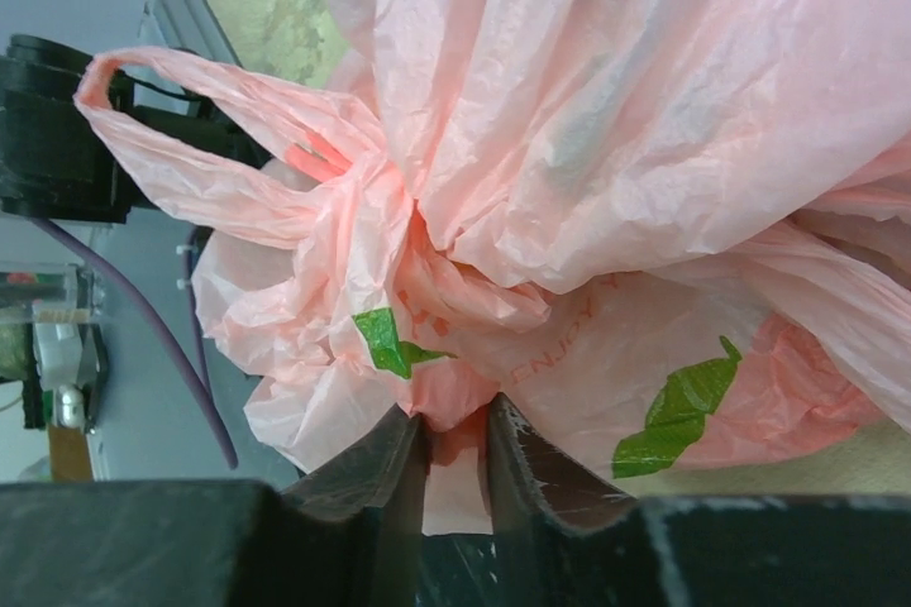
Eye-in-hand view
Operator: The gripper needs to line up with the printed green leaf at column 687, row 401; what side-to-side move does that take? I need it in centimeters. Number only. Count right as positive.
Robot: 6
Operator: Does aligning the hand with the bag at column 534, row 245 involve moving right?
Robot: yes
